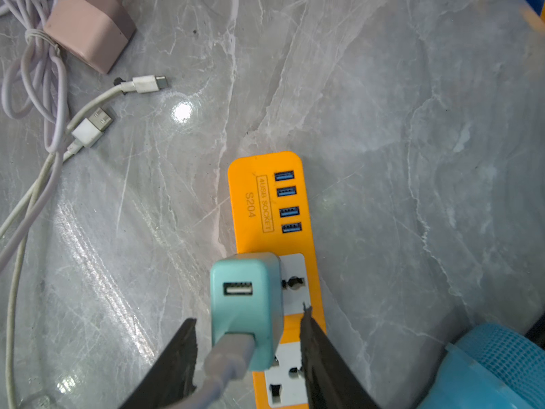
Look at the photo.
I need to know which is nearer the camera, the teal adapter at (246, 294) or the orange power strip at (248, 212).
the teal adapter
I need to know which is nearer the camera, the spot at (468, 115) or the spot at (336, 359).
the spot at (336, 359)
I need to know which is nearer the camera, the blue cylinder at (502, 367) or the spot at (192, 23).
the blue cylinder at (502, 367)
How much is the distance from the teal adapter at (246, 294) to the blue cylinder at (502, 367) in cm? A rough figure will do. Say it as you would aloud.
sixteen centimetres
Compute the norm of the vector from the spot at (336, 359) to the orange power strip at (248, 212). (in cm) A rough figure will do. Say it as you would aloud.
nine centimetres
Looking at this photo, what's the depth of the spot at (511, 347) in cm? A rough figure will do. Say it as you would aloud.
fifteen centimetres
